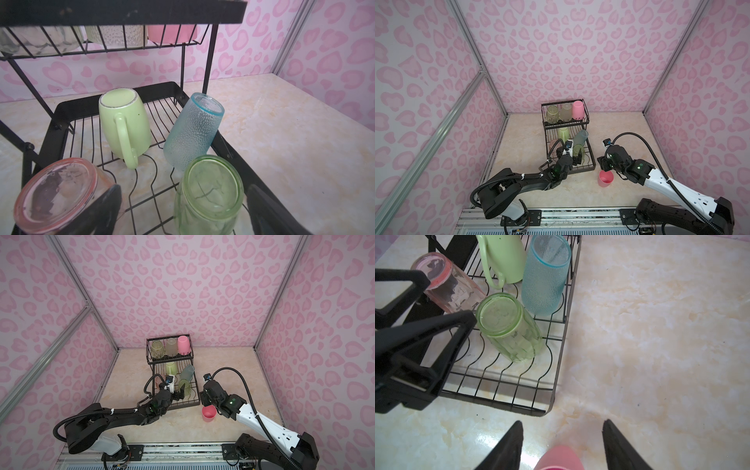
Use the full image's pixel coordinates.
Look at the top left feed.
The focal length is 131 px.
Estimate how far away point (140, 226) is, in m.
0.19
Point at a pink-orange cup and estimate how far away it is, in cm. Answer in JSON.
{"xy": [55, 195], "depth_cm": 12.6}
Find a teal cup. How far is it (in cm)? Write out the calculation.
Position in the image: (193, 130)
Opposite edges: (174, 167), (212, 97)
Apparent span = sqrt((212 - 174)^2 + (167 - 97)^2) = 80 px
True span: about 13.0 cm
Distance = focal length * true span / apparent span = 131 * 13.0 / 80 = 21.3 cm
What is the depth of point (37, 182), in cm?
12.9
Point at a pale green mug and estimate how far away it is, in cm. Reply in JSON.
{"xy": [126, 122], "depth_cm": 19.9}
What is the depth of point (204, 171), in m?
0.15
